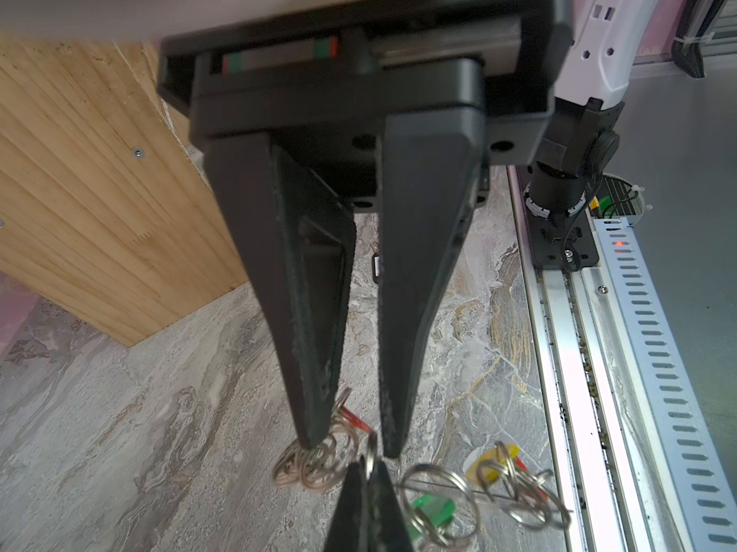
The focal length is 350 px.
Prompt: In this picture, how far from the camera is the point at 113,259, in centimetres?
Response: I'd say 37.7 centimetres.

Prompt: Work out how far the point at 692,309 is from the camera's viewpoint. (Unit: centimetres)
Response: Depth: 36.4 centimetres.

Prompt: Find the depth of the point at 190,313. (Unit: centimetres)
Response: The point at 190,313 sits about 47.8 centimetres away.

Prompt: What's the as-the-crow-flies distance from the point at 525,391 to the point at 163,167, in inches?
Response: About 16.2 inches.

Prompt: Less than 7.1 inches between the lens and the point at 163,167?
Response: No

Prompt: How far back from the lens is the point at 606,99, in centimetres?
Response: 32.5 centimetres from the camera.

